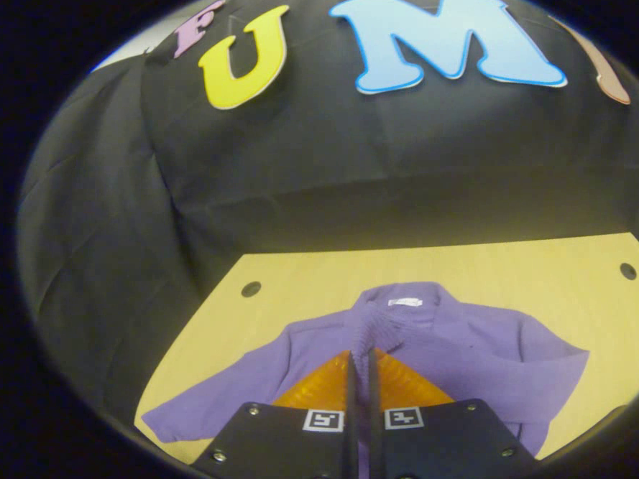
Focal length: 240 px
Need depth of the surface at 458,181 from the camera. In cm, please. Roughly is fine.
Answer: 34 centimeters
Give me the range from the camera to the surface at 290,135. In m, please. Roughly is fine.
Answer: 0.44 meters
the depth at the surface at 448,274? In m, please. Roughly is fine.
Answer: 0.37 meters
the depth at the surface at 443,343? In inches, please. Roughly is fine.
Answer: 9 inches
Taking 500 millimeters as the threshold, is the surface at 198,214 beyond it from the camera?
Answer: Yes
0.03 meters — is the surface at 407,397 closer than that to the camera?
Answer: No
